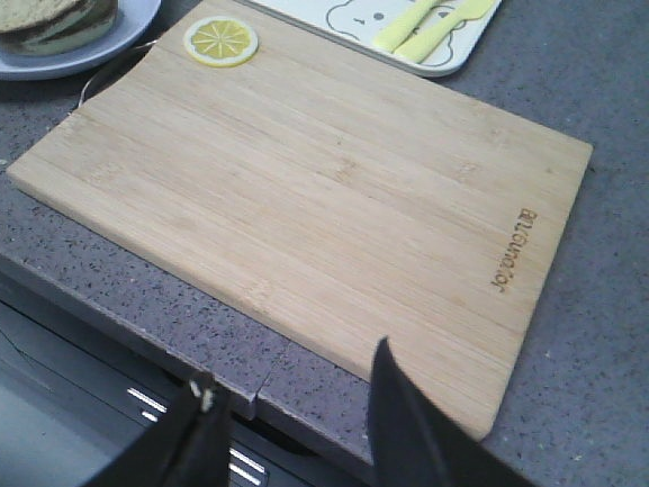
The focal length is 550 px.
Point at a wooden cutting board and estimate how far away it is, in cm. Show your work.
Position in the image: (348, 199)
Edge pixels: (125, 78), (538, 294)
Span in pixels = sqrt((538 - 125)^2 + (294 - 78)^2) = 466 px
Actual span: about 32.1 cm
Depth = focal length * actual span / span in pixels = 550 * 32.1 / 466 = 37.9 cm
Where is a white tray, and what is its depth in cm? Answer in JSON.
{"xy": [350, 21], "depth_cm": 48.4}
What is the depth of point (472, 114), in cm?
41.2
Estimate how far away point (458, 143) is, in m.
0.395
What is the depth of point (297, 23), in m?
0.465
